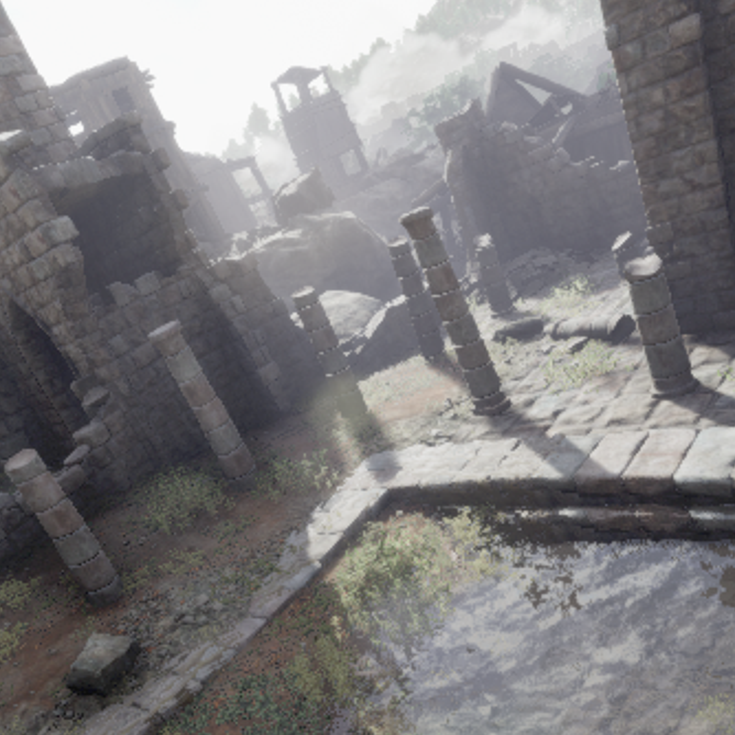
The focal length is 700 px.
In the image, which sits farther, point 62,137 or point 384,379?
point 62,137

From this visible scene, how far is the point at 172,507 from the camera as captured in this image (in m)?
13.1

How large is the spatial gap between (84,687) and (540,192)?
69.1 feet

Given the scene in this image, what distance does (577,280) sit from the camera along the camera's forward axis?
19482mm

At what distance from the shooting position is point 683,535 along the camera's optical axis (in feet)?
27.1

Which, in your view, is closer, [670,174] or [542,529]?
[542,529]

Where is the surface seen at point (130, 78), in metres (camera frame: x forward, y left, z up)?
(33.79, 10.31, 12.17)

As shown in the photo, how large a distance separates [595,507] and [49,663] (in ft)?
26.8

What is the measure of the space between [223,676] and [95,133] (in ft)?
40.9

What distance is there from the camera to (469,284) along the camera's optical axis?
80.6 feet

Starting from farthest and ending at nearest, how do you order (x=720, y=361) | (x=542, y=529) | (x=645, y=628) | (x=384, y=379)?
(x=384, y=379) → (x=720, y=361) → (x=542, y=529) → (x=645, y=628)

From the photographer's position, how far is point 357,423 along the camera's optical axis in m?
15.3

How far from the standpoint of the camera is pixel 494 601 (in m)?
8.47

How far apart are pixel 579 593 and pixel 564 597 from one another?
0.61ft

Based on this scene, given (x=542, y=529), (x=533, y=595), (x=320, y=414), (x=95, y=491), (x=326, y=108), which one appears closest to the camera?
(x=533, y=595)

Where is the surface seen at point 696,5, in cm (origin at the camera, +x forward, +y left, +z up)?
(1177, -495, 526)

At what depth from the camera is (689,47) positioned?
1185cm

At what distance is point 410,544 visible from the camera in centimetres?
979

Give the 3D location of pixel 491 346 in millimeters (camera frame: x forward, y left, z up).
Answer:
(17660, -3061, 377)

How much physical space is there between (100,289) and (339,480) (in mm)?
10168

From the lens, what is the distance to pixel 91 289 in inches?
776

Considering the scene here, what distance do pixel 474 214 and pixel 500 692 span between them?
20.3m

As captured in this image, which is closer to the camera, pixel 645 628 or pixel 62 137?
pixel 645 628
